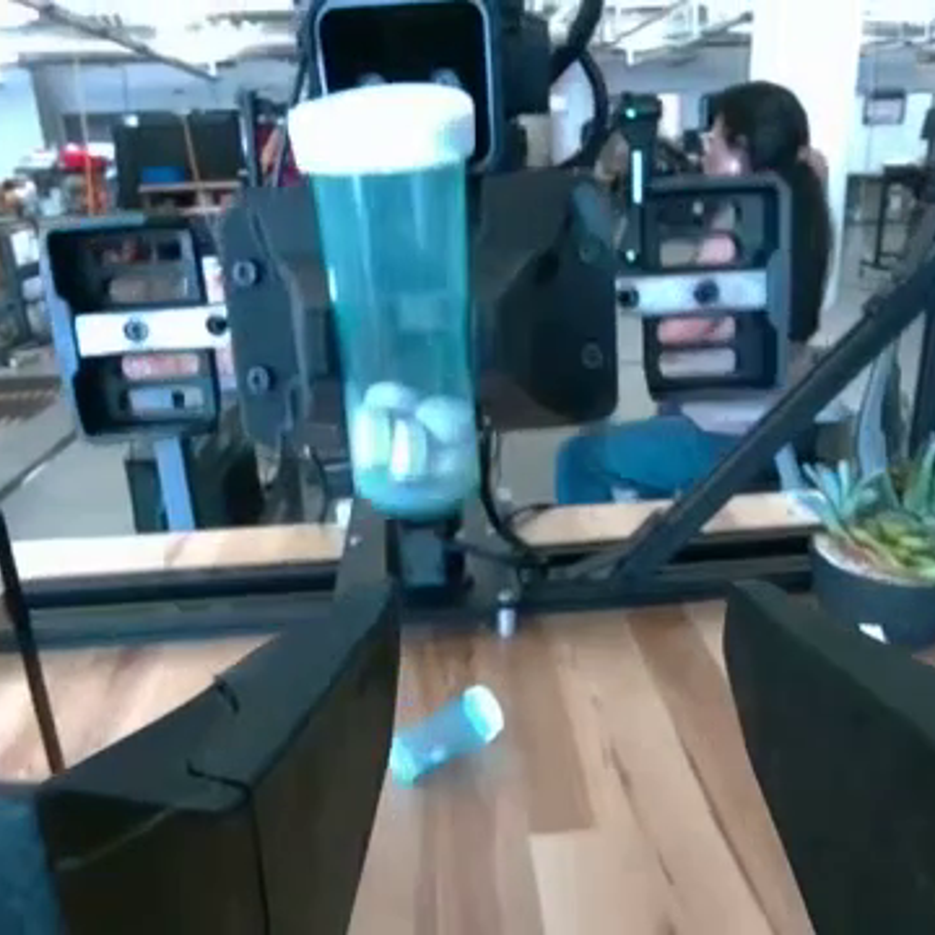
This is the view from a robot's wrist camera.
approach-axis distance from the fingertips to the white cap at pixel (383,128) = 1 in
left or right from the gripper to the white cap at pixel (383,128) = left
